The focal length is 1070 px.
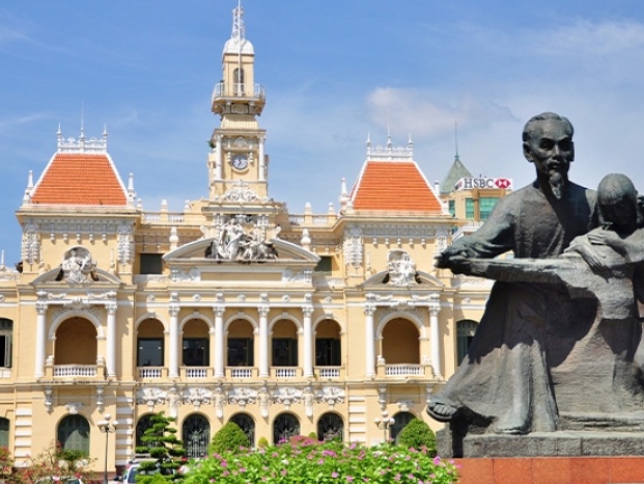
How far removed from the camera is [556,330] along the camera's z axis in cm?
958

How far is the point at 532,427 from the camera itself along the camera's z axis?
911cm

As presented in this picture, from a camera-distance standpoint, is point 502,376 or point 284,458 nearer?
point 284,458

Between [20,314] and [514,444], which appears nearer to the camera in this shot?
[514,444]

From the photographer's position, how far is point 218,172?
53.0 m

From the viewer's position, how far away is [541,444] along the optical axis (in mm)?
8879

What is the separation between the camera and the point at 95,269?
163ft

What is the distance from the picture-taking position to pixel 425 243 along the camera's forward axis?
52.9 metres

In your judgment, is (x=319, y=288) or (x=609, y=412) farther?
(x=319, y=288)

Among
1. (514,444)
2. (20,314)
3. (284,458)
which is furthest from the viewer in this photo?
(20,314)

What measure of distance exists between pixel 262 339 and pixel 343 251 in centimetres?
620

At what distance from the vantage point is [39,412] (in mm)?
48366

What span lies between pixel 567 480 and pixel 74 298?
42943mm

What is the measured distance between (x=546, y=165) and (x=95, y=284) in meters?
41.7

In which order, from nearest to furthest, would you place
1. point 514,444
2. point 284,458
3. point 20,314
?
point 284,458
point 514,444
point 20,314

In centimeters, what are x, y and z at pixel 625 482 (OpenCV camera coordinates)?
(244, 193, 865)

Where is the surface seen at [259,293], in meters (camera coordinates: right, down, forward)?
(-2.94, 2.42, 50.65)

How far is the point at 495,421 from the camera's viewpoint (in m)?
9.25

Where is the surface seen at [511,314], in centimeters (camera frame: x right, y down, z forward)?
(169, 64, 958)

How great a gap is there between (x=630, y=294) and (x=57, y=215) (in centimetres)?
4362

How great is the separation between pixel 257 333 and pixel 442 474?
4341 cm

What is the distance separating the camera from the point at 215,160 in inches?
2151

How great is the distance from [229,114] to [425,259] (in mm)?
12302
